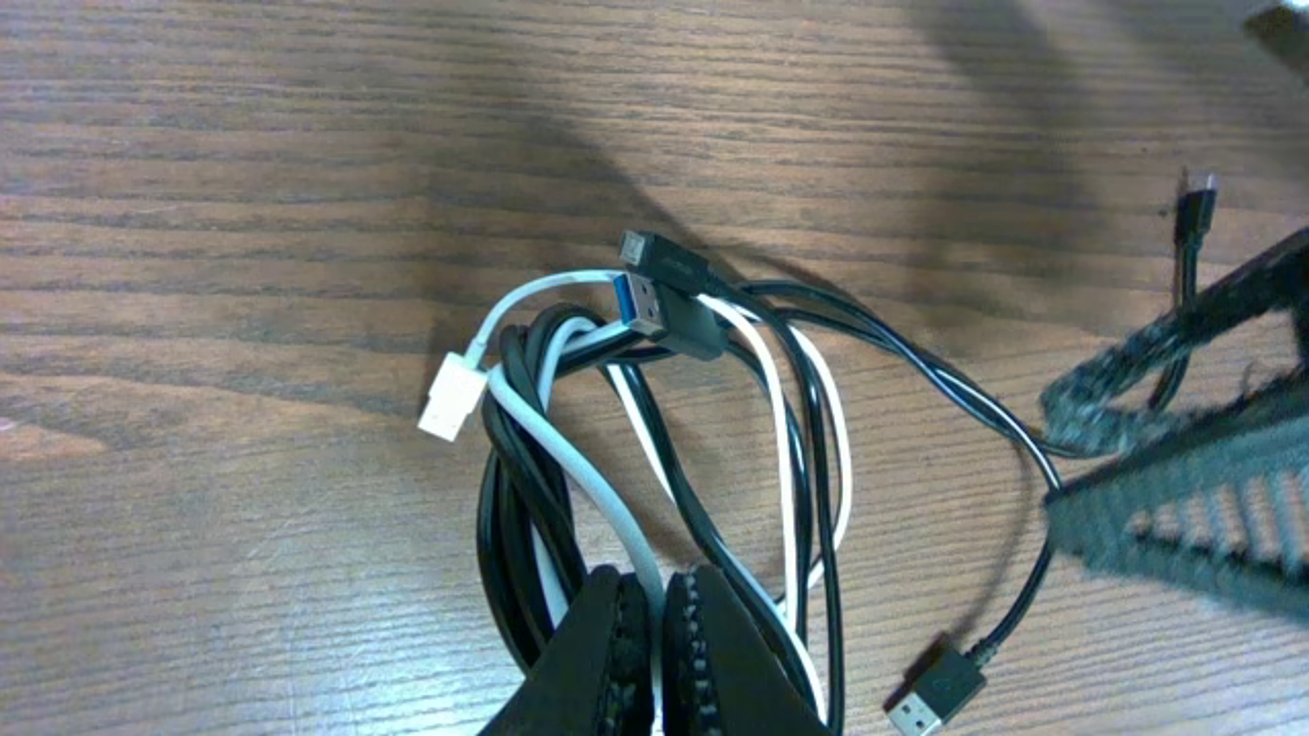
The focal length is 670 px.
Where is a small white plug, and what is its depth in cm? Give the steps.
Pixel: (457, 389)
Edge pixels: (434, 434), (468, 366)
Size in pixels = sqrt((468 - 434)^2 + (434 - 366)^2) = 76 px
Actual size ≈ 2.3 cm
Distance from the camera = focal length * actual size / size in pixels = 670 * 2.3 / 76 = 20.3 cm
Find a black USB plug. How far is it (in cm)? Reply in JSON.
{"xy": [952, 681], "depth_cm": 22.6}
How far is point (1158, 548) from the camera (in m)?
0.13
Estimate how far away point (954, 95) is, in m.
0.26
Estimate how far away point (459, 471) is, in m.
0.20
